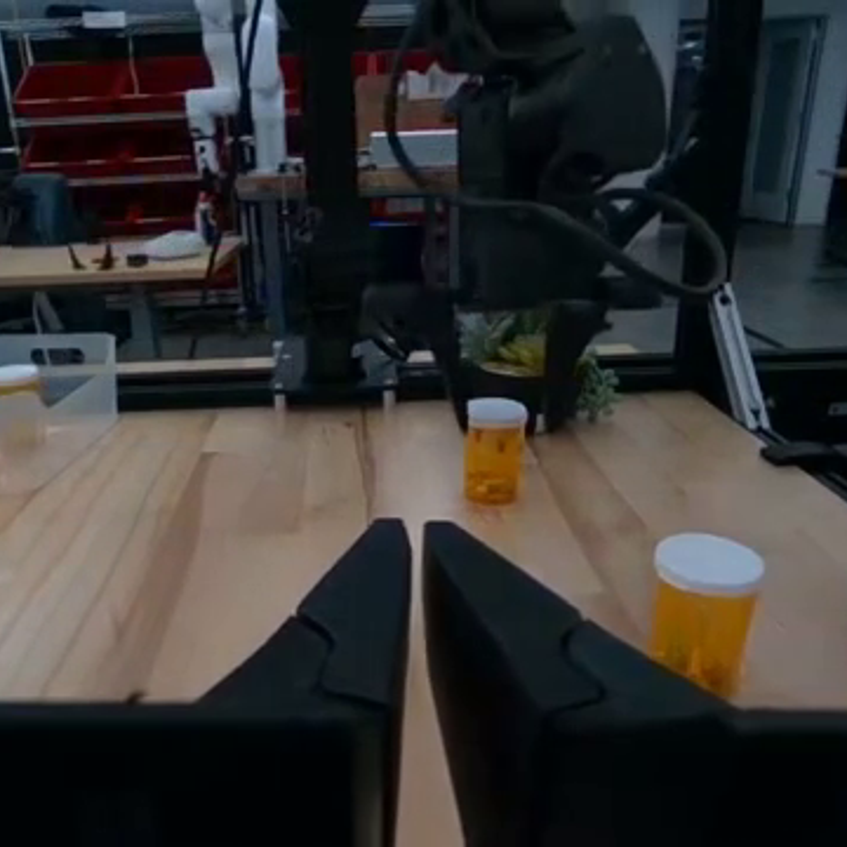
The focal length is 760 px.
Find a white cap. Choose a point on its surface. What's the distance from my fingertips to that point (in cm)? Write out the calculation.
Where the fingertips would meet: pixel (427, 562), depth ≈ 11.0 cm
White cap: pixel (709, 565), depth ≈ 33.7 cm
Forward = object depth − fingertip depth = 33.7 − 11.0 = 22.7 cm
Right of the fingertips ≈ 14.6 cm
Down from the fingertips ≈ 4.2 cm
Straight-line distance = √(forward² + right² + down²) = √(22.7² + 14.6² + 4.2²) = 27.3 cm
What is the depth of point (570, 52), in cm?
40.2
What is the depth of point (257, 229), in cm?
235.6
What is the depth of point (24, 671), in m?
0.39
